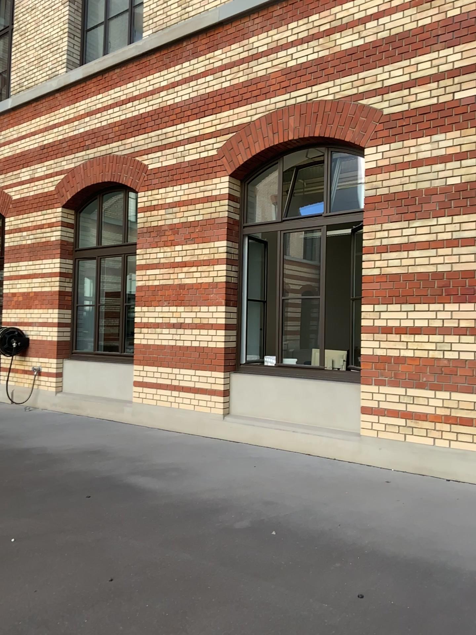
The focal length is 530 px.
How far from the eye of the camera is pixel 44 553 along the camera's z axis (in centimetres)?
315

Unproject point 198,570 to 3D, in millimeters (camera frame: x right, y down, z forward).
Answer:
(-227, 1421, 2951)

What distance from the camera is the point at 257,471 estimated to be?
4.84 m

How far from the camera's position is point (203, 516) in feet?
12.3

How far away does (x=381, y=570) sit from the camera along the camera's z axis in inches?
117

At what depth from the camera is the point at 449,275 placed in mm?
4680

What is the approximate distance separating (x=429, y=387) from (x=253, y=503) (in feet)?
6.48

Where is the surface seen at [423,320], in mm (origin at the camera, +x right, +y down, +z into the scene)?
(1709, 40, 4887)

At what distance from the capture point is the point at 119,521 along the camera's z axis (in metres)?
3.64

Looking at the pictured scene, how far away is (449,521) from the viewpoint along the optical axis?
3654 mm

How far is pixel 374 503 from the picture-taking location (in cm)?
400

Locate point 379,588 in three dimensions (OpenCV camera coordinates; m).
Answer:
(0.74, 1.43, 2.78)

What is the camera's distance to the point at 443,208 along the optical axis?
4.76 m

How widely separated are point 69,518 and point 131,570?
36.7 inches
